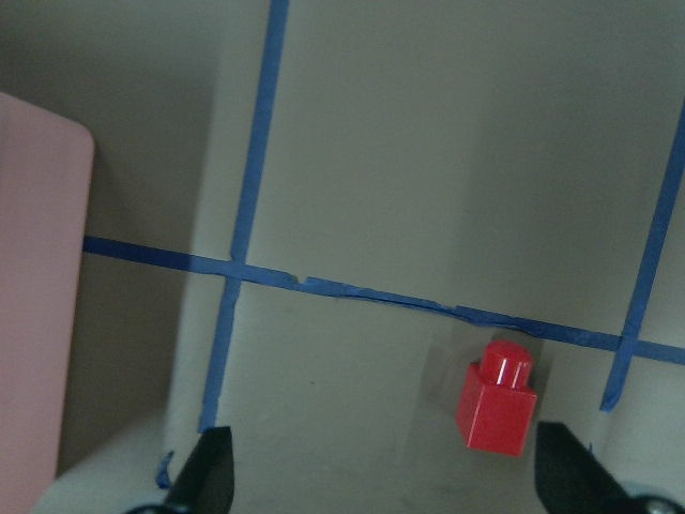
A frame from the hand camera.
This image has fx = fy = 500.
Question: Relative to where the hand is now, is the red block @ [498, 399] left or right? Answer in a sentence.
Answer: To grasp the red block @ [498, 399], the jaws have to slide right.

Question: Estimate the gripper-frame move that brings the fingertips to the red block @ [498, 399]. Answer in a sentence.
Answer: In the gripper's own frame, the offset from the fingertips to the red block @ [498, 399] is 0.070 m right, 0.031 m down and 0.105 m forward.

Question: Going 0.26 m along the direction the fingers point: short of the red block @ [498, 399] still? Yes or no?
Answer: no

